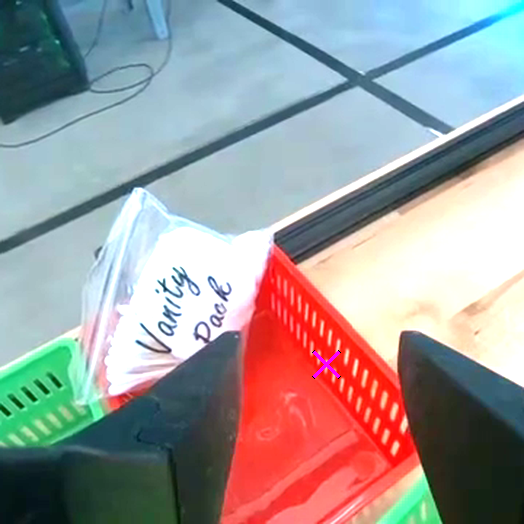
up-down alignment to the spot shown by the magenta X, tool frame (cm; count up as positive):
-8.2
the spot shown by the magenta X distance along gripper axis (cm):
12.6
